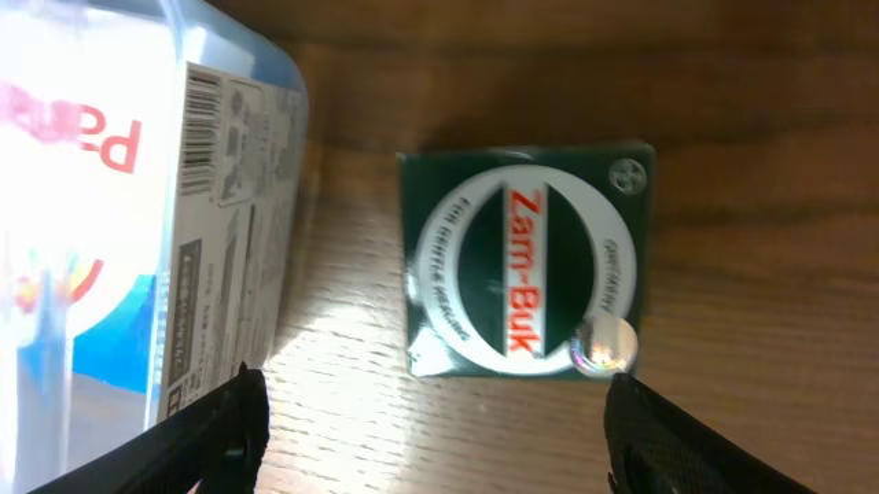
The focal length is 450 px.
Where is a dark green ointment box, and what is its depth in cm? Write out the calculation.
Pixel: (526, 217)
Opposite edges: (405, 267), (644, 259)
Size in the image = sqrt((644 - 405)**2 + (267 - 259)**2) = 239 px
Actual size ~ 6.1 cm
Depth = focal length * actual size / size in the image = 450 * 6.1 / 239 = 11.5 cm
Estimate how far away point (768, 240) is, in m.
0.131
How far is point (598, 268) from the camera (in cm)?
11.3
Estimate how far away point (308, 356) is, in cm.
15.6
